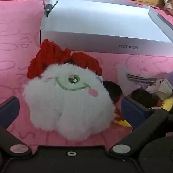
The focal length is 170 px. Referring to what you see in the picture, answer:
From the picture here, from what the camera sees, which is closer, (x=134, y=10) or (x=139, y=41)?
(x=139, y=41)

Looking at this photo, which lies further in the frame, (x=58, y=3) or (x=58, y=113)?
(x=58, y=3)

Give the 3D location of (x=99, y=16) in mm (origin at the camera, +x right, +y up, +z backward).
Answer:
(34, 174, -412)

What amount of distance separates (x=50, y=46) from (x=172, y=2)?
0.536 m

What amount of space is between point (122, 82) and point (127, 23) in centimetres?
24.3

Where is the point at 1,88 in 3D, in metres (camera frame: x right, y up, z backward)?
(-0.108, -0.006, -0.204)

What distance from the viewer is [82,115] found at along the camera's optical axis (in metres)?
0.155

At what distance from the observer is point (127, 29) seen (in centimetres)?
38.3

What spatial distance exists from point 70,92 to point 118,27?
0.902ft

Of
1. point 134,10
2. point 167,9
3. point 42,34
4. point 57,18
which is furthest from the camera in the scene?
point 167,9

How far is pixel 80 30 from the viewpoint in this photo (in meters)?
0.342

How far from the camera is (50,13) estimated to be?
1.225 ft

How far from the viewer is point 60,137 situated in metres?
0.172

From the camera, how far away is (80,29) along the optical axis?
0.344 m

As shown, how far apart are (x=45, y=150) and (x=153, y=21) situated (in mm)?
482

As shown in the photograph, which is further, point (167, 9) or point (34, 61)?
point (167, 9)

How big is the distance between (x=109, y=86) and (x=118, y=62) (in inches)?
2.87

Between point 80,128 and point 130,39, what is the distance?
7.56 inches

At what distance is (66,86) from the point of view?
0.167 meters

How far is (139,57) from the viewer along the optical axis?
0.302 meters

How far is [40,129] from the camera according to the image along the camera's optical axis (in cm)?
17.5

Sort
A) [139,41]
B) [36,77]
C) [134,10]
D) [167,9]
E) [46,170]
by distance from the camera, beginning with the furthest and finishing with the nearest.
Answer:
1. [167,9]
2. [134,10]
3. [139,41]
4. [36,77]
5. [46,170]

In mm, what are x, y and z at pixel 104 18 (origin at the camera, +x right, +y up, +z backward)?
(47, 166, -407)
